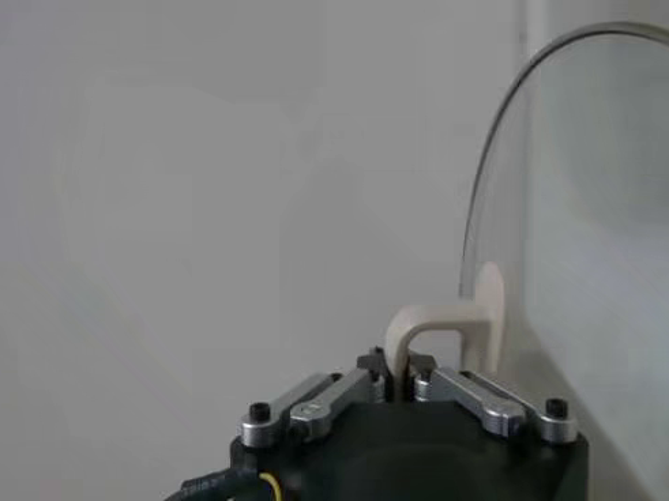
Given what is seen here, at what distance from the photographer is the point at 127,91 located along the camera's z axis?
56.4 centimetres

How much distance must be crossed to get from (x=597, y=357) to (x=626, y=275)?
96 millimetres

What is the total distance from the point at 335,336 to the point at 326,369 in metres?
0.056

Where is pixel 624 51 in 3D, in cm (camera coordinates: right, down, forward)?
(20.5, -14.1, 29.9)

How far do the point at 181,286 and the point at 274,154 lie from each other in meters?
0.228

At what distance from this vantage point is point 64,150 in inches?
23.27

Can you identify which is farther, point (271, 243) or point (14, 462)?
point (14, 462)

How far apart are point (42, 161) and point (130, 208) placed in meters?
0.119

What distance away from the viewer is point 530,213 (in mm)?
516

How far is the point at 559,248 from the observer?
1.442 ft

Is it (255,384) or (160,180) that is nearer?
(160,180)

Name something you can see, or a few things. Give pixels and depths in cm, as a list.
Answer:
- lid [653,232]: 27.8 cm

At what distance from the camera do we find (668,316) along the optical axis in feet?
0.874

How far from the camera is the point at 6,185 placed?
61.0cm

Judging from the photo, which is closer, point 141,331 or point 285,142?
point 285,142

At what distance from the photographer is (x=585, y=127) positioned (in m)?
0.365

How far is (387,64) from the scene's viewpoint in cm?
52.8

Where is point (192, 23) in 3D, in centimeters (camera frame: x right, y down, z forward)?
(-16.4, -26.4, 53.5)
